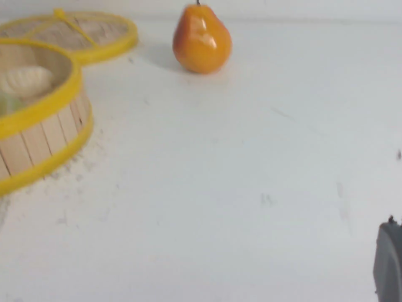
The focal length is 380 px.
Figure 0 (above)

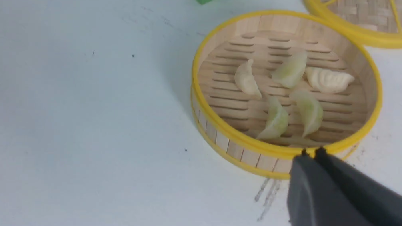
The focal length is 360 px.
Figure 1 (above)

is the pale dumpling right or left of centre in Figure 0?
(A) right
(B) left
B

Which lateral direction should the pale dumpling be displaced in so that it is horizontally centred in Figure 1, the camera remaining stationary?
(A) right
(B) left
B

